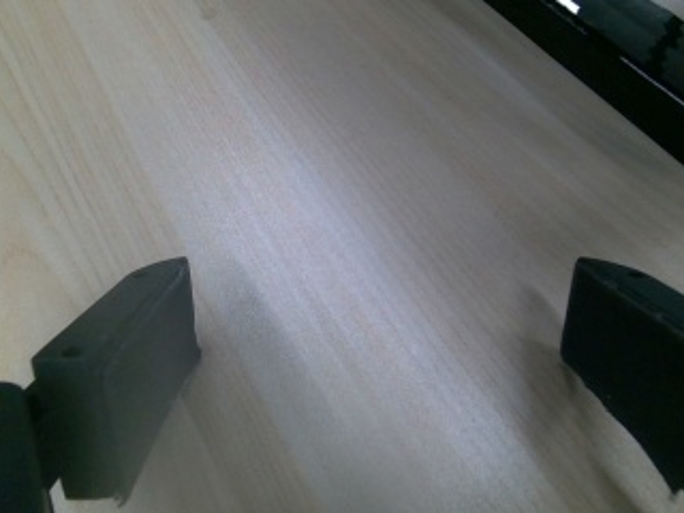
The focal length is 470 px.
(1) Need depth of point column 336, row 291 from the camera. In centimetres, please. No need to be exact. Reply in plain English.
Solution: 11 centimeters from the camera.
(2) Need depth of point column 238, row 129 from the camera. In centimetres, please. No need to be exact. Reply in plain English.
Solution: 13 centimeters from the camera.
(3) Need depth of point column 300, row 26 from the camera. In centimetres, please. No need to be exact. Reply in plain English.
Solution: 16 centimeters from the camera.
